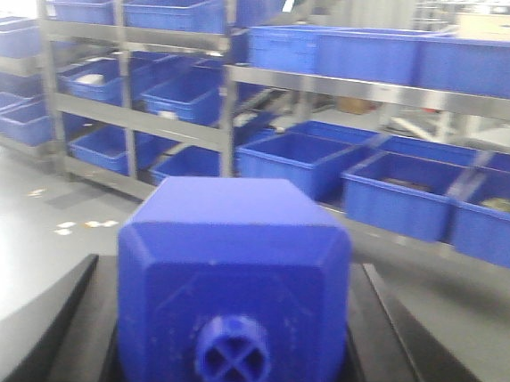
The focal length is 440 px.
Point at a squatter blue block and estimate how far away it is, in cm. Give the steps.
Location: (232, 250)
Opposite edges: (118, 299), (346, 305)
Size in pixels = sqrt((346 - 118)^2 + (305 - 299)^2) = 228 px
Real size ≈ 4.3 cm
Distance = focal length * real size / size in pixels = 440 * 4.3 / 228 = 8.3 cm
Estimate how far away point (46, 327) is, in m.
0.080
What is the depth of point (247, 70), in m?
1.771
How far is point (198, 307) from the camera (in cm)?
7.9
